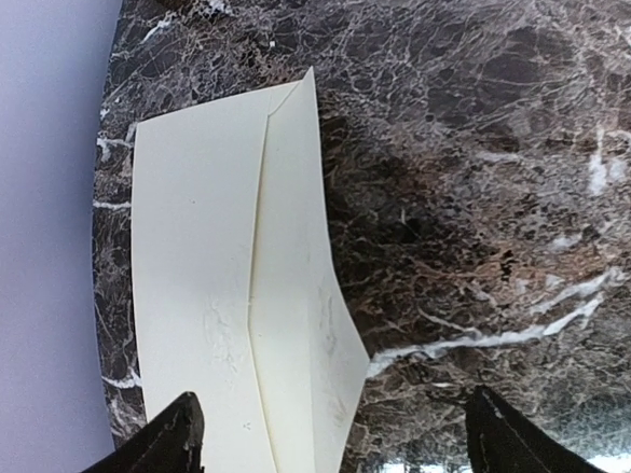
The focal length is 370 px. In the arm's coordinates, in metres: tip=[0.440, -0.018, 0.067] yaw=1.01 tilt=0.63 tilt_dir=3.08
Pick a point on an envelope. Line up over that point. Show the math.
Envelope: at (244, 324)
Going straight down, the gripper lands at: (378, 363)
Error right in the picture ≈ -0.062 m
Error up in the picture ≈ 0.013 m
Picture right, in the arm's axes = (cos(yaw), sin(yaw)) = (cos(1.01), sin(1.01)) = (0.532, 0.847)
Picture up, in the arm's axes = (-sin(yaw), cos(yaw)) = (-0.847, 0.532)
Move = error right × picture right + error up × picture up = -0.062 × (0.532, 0.847) + 0.013 × (-0.847, 0.532) = (-0.044, -0.046) m
Goal = tip + move = (0.440, -0.018) + (-0.044, -0.046) = (0.396, -0.064) m
Distance to move = √((-0.044)² + (-0.046)²) = 0.064 m
Lined up before moving (within 0.02 m)? 0.064 ≥ 0.02, so no
